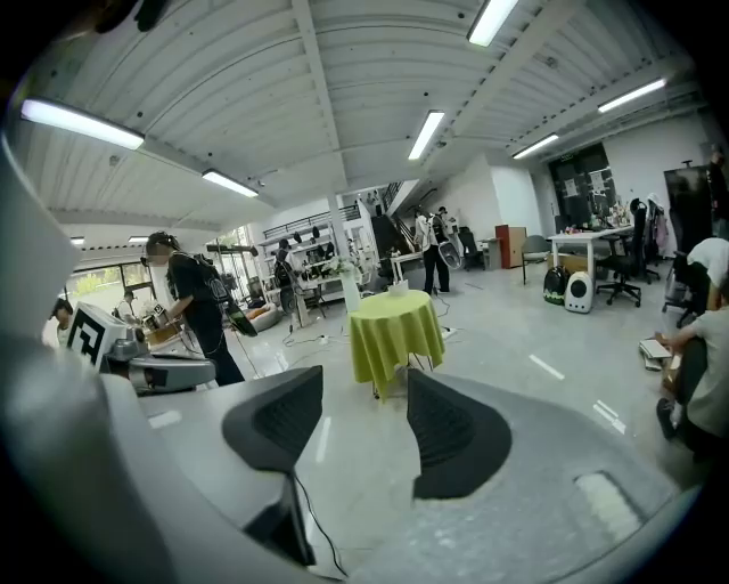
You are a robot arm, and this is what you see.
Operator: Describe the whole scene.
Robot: This is a wide, bright workshop or office with a shiny pale floor, seen past the dark jaws of a gripper. A small table with a draped cloth stands in the middle, and several people are standing or crouching around the room. Desks, chairs, shelves and a staircase are further back.
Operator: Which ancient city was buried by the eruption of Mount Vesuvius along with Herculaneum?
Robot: Pompeii
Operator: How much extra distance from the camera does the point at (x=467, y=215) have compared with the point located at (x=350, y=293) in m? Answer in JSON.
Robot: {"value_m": 3.18}
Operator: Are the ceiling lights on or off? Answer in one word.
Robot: On
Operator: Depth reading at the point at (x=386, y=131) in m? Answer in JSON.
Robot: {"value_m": 2.22}
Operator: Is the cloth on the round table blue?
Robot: No, it's yellow-green.
